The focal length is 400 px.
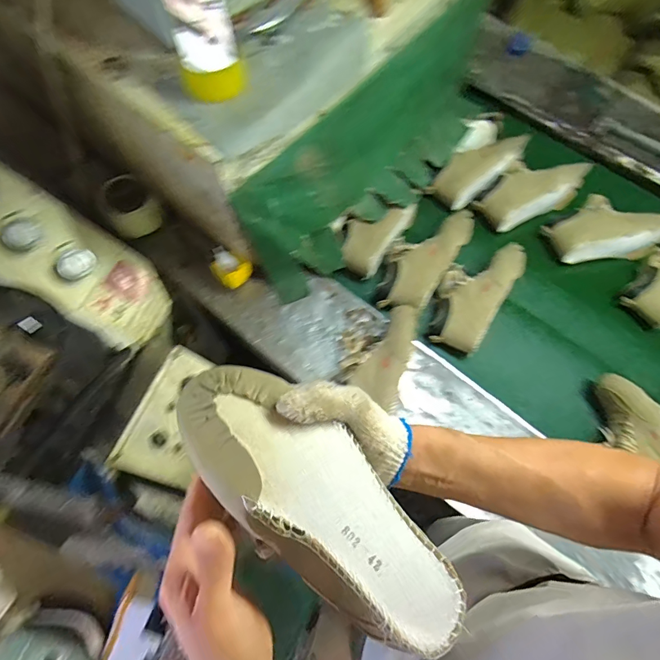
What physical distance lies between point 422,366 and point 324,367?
8.09 inches

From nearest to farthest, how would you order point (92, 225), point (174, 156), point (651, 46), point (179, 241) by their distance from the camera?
1. point (174, 156)
2. point (92, 225)
3. point (179, 241)
4. point (651, 46)

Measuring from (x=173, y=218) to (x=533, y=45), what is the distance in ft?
3.942

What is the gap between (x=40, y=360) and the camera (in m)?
0.435

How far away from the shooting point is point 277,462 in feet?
0.965

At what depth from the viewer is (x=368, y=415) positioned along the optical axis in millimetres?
323

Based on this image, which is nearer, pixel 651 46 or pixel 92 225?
pixel 92 225

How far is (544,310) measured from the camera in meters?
0.953

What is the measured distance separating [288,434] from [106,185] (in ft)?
2.721

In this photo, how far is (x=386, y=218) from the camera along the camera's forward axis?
0.954 meters

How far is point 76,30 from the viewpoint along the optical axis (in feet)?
2.325

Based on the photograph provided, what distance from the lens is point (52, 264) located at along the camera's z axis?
2.662 ft

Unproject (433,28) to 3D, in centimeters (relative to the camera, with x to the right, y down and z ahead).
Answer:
(22.1, -64.6, 85.5)

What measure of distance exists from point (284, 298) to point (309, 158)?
29.3 cm

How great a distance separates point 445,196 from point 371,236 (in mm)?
253

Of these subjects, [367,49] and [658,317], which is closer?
[367,49]

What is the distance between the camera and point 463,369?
2.987ft

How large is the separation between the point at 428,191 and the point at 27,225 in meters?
0.899

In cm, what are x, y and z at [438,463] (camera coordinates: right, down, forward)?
(9.5, 11.7, 35.0)

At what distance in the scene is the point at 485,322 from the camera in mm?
860

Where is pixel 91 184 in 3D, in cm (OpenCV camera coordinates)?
(-51.8, -31.5, 86.6)

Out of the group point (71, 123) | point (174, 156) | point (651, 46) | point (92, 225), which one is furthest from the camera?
point (651, 46)
